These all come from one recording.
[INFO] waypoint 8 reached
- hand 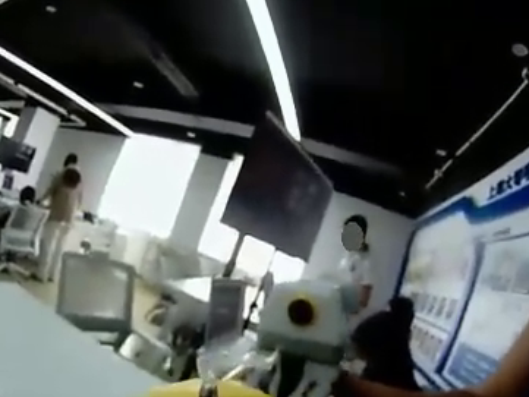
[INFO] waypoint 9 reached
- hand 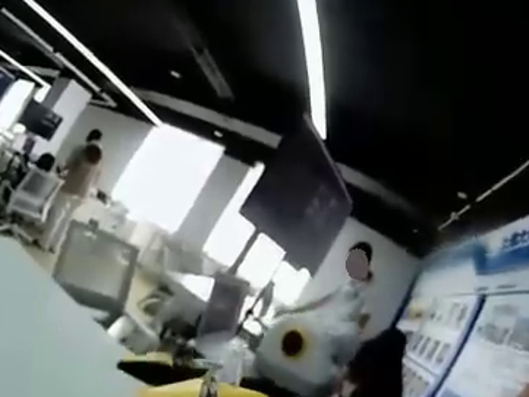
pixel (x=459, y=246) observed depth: 2.9 m
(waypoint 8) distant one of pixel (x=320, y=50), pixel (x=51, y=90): pixel (x=51, y=90)
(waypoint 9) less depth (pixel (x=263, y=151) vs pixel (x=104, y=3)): pixel (x=104, y=3)
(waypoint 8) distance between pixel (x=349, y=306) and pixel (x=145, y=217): 4.9 m
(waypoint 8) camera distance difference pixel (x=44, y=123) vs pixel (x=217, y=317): 3.8 m
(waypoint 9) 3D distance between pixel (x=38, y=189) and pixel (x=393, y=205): 4.0 m
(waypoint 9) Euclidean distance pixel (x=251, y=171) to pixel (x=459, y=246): 3.2 m
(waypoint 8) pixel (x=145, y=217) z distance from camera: 4.7 m
